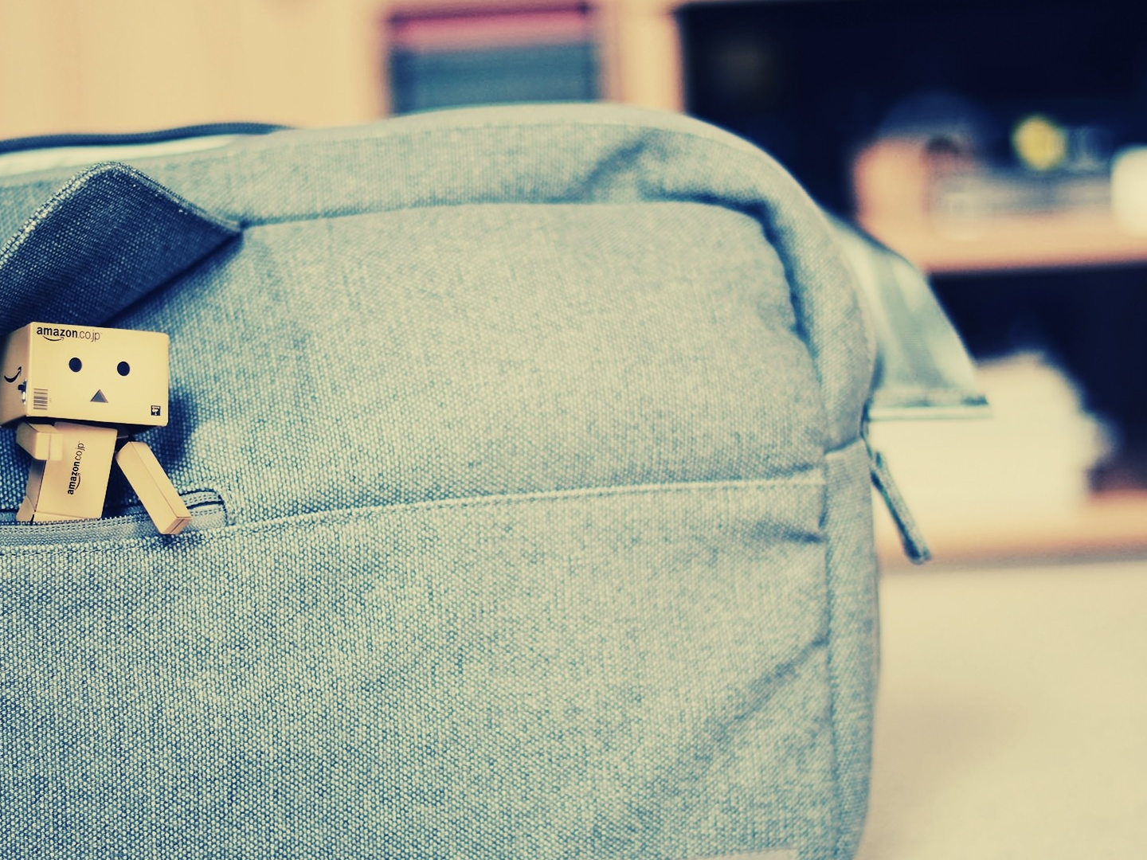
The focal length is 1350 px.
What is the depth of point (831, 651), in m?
0.375
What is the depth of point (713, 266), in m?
0.379
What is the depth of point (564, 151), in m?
0.388
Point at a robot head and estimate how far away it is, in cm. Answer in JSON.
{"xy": [84, 375], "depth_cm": 32.6}
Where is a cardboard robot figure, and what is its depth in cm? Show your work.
Location: (87, 418)
Opposite edges: (51, 323), (163, 533)
Apparent size = √((163 - 51)² + (533 - 323)²) = 238 px
Actual size ≈ 5.8 cm
Depth = focal length · actual size / apparent size = 1350 · 5.8 / 238 = 32.9 cm
